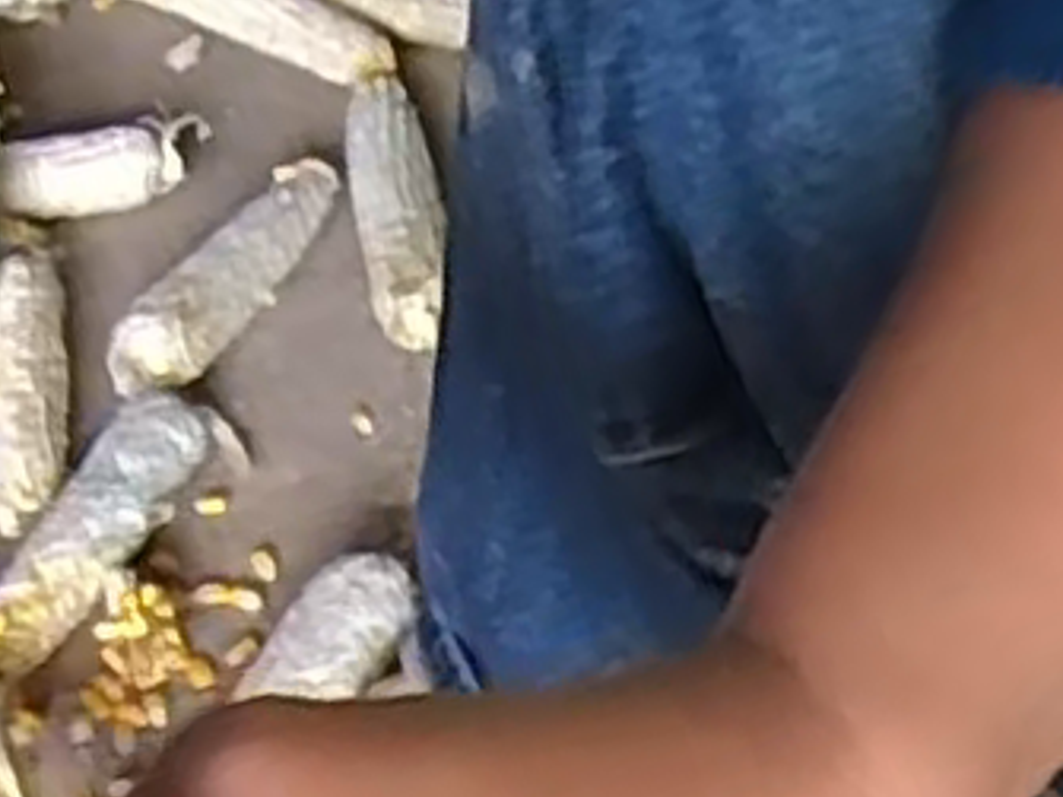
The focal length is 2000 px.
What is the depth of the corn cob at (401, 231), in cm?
90.9
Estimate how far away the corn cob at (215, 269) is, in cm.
86.9
